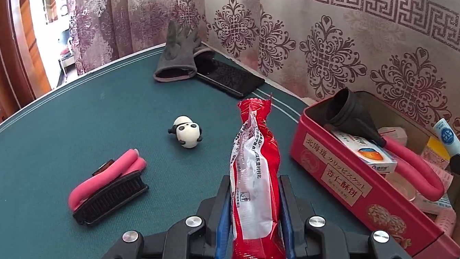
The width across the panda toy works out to 0.03 meters.
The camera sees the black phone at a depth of 0.38 meters.
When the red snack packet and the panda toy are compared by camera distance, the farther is the panda toy.
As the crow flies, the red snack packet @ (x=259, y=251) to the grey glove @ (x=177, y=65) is 0.37 meters.
